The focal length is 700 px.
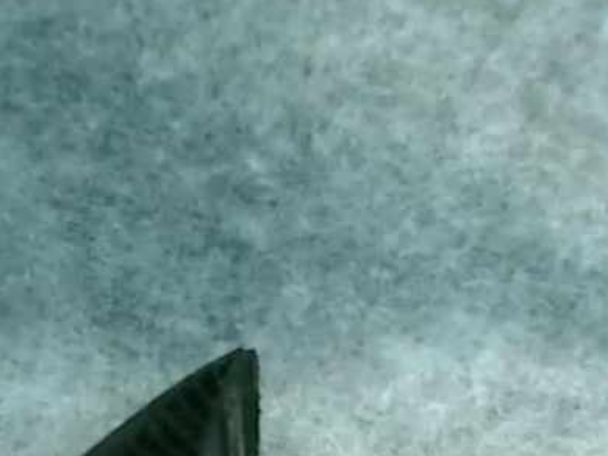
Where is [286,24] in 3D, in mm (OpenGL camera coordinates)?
(-3, 32, -111)

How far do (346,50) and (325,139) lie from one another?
1.4cm

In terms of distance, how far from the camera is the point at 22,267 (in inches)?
4.70

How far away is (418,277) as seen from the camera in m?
0.120

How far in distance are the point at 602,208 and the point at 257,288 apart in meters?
0.060

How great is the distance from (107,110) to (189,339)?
41mm

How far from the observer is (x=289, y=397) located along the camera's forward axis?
4.91 inches

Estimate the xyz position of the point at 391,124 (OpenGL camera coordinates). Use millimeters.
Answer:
(14, 17, -114)

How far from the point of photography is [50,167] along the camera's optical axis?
11.6 centimetres

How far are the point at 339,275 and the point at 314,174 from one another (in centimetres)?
1.8

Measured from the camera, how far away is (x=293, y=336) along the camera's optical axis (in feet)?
0.400

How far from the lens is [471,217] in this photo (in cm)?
11.8

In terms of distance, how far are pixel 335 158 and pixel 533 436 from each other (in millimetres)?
63

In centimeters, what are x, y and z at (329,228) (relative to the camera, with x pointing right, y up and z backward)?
(0.4, 0.0, -11.8)

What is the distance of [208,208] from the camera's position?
0.384 feet

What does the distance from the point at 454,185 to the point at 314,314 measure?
1.27 inches

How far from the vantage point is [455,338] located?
4.84 inches

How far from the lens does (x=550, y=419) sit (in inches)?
5.02
